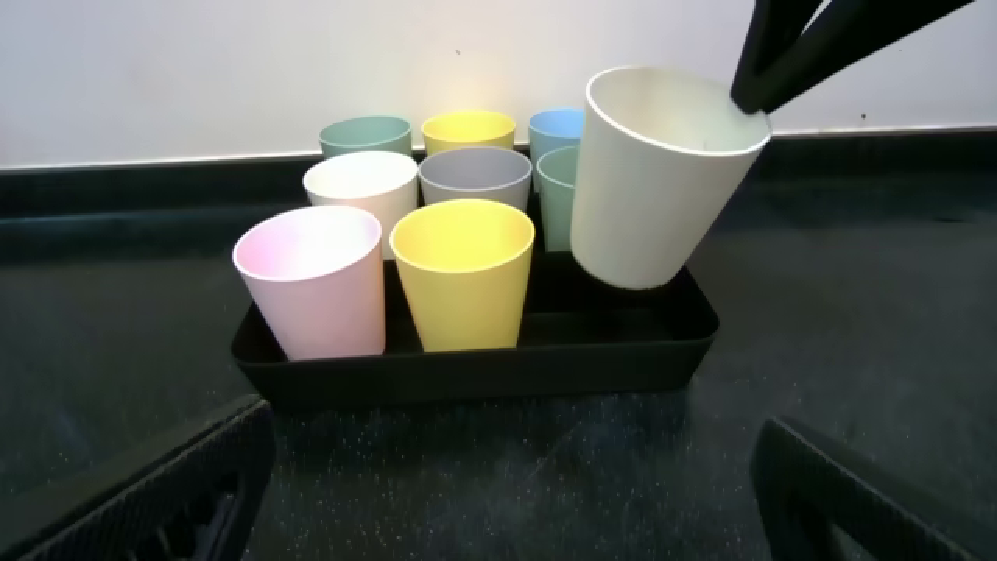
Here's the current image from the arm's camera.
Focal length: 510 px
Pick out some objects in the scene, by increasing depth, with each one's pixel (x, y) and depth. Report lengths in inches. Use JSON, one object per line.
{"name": "pink cup", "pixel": [315, 275], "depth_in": 9.6}
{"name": "yellow cup", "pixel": [463, 265], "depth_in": 12.2}
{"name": "black tray", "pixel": [580, 334], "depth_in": 13.1}
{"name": "gray cup", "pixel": [500, 175], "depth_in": 14.6}
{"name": "green cup", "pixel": [556, 170], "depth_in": 14.8}
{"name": "blue cup", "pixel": [550, 130], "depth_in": 16.9}
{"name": "yellow cup", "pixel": [469, 128], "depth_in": 17.5}
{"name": "green cup", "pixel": [374, 133], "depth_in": 17.9}

